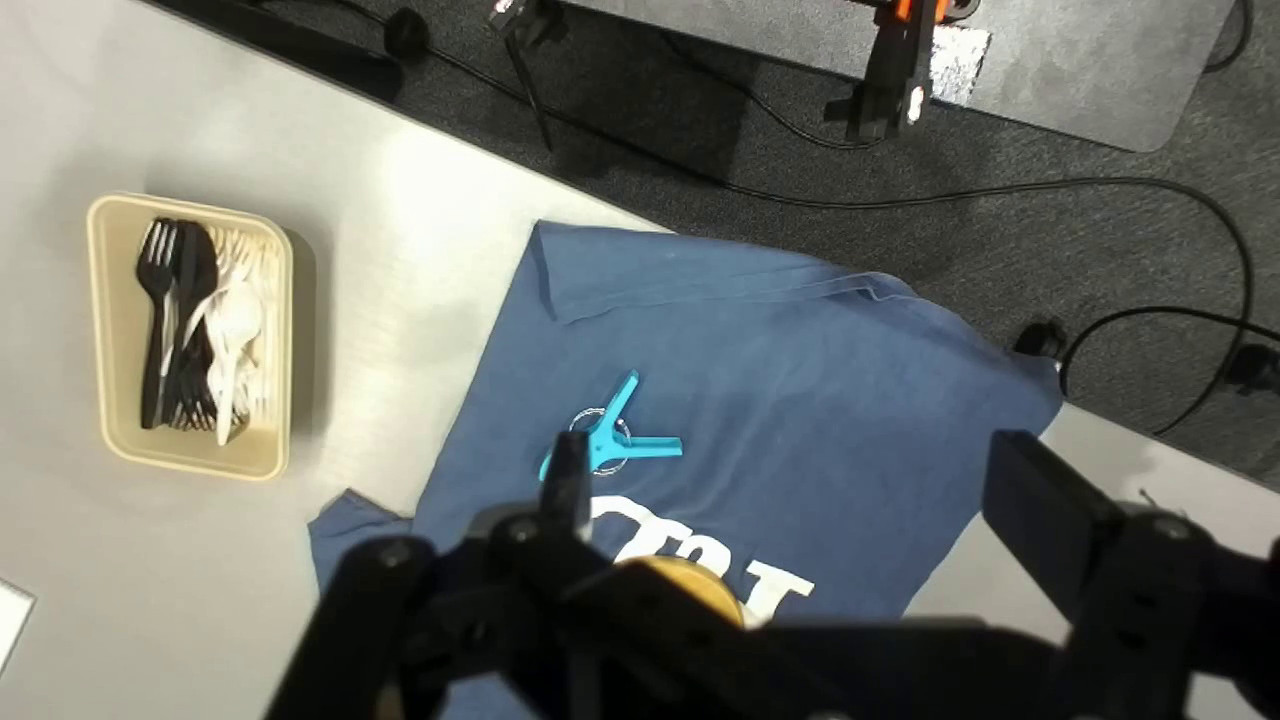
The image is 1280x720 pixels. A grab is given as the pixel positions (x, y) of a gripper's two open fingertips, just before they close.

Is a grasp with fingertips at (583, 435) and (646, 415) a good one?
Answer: Yes

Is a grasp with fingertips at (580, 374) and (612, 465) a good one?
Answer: No

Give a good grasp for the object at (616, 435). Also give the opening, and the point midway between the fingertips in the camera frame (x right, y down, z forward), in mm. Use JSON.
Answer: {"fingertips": [[618, 367], [637, 461]], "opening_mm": 87, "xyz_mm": [-12, 46, 622]}

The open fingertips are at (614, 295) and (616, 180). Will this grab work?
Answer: No

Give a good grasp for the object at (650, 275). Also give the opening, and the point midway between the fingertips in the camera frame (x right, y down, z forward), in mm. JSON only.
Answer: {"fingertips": [[610, 214], [611, 326]], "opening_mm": 90, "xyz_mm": [-25, -71, 580]}

